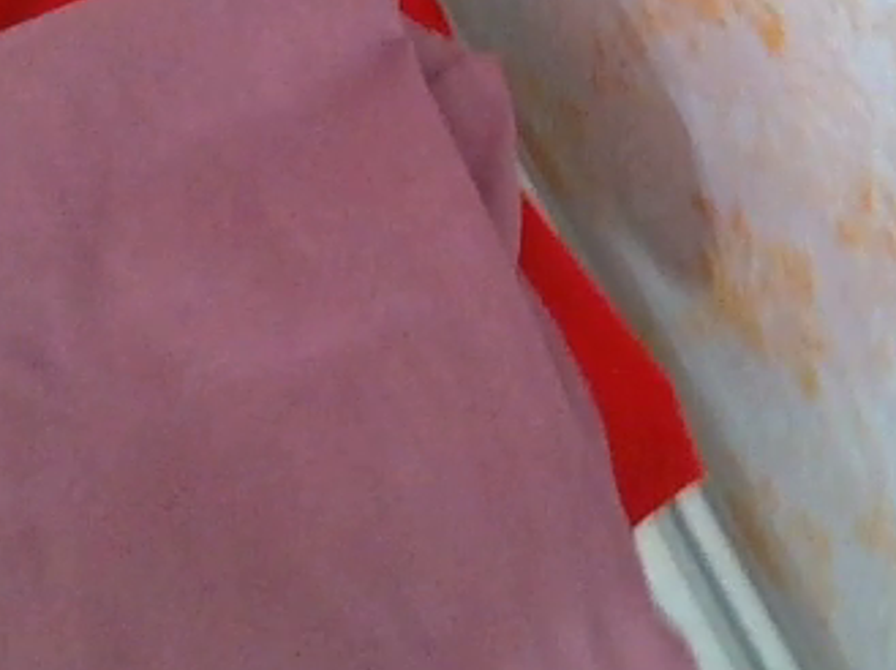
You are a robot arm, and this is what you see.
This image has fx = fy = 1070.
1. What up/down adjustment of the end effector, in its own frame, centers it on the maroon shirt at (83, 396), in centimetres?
5.4 centimetres down
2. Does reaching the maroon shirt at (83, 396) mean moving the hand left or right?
left
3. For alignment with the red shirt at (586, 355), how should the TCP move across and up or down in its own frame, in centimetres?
3.3 centimetres to the right; 6.6 centimetres down
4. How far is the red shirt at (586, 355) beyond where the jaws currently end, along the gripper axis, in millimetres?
144 millimetres
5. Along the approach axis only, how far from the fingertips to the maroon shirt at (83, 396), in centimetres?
11.0 centimetres
